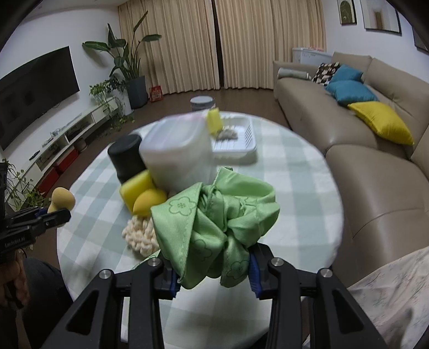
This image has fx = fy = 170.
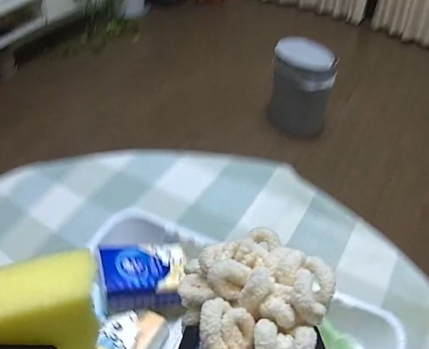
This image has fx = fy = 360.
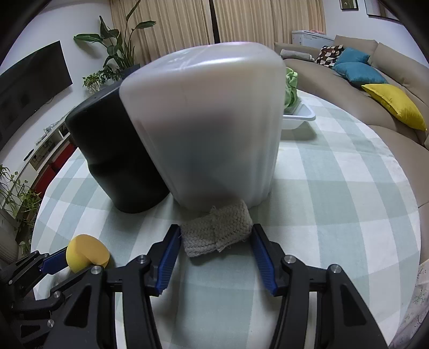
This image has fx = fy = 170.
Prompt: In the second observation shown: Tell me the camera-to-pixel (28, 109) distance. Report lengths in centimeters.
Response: The distance from the camera to pixel (28, 109) is 144.4 cm.

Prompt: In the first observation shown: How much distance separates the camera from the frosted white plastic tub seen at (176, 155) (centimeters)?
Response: The estimated depth of the frosted white plastic tub seen at (176, 155) from the camera is 21.5 cm.

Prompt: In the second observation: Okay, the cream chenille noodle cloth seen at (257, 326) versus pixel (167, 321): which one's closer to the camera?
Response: Weighing the cream chenille noodle cloth seen at (257, 326) against pixel (167, 321) for camera distance, the nearer is the cream chenille noodle cloth seen at (257, 326).

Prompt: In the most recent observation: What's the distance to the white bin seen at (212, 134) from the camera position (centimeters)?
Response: The distance from the camera to the white bin seen at (212, 134) is 7.5 cm.

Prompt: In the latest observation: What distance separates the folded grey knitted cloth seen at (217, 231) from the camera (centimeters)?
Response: The folded grey knitted cloth seen at (217, 231) appears at a camera distance of 10.9 cm.

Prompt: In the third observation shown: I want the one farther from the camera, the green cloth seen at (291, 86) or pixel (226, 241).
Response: Between pixel (226, 241) and the green cloth seen at (291, 86), the one that lies farther from the camera is the green cloth seen at (291, 86).

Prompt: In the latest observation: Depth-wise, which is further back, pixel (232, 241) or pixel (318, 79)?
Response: Of the two, pixel (232, 241) and pixel (318, 79), the farther is pixel (318, 79).

